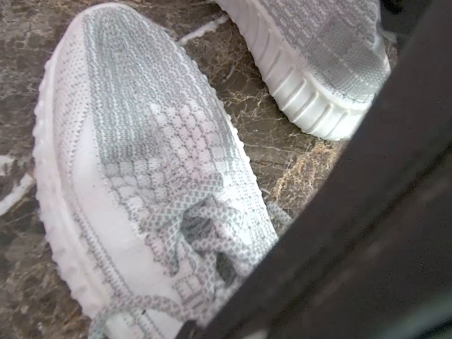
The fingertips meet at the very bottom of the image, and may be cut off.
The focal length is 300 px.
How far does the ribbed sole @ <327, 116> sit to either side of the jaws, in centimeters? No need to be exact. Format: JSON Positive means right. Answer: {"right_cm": 5}
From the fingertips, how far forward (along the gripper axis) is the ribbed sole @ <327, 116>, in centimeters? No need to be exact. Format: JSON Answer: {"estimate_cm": 11}
